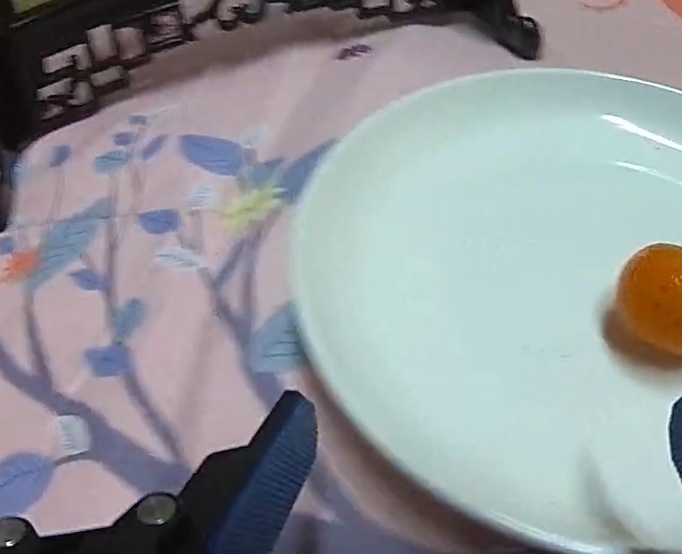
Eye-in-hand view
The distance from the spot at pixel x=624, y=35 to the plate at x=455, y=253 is 29.6 cm.
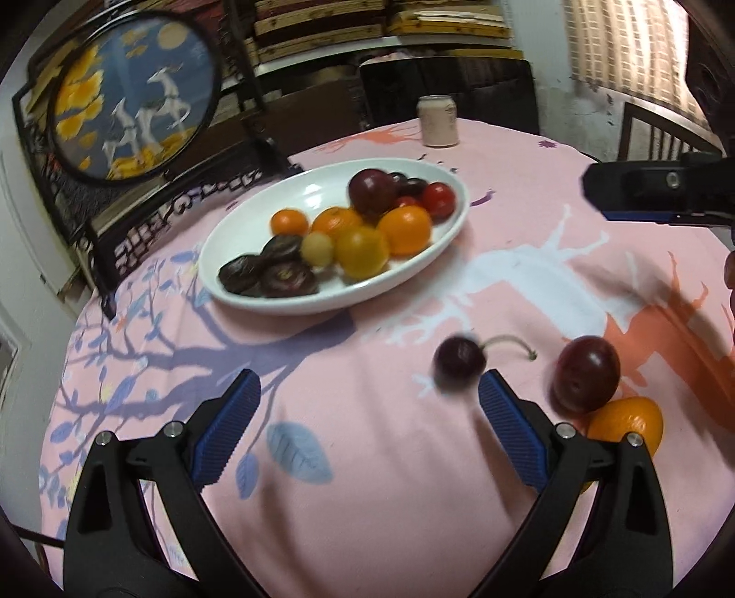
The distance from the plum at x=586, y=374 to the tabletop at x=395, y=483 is 10.1 cm.
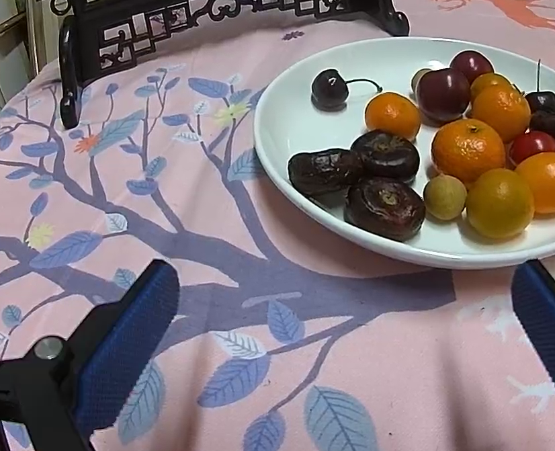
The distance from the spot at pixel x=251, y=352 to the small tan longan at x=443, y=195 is 12.5 cm.
